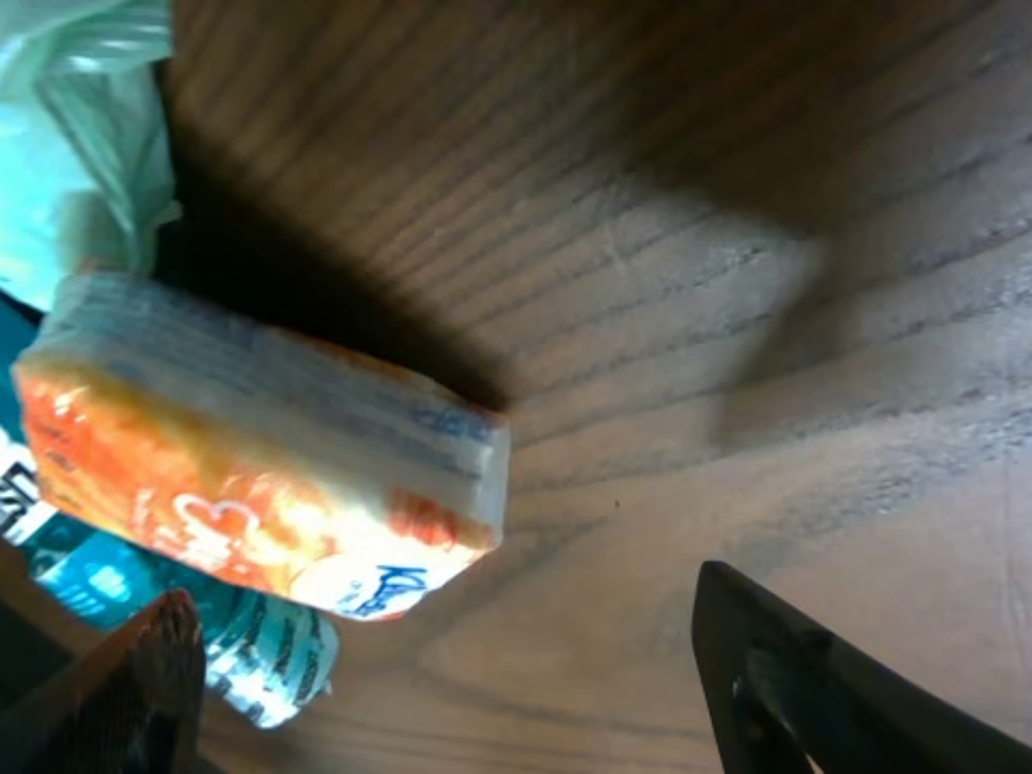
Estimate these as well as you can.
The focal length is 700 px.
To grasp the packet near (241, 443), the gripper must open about 4 cm.
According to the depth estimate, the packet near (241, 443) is 10 cm from the camera.
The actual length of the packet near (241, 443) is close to 7 cm.
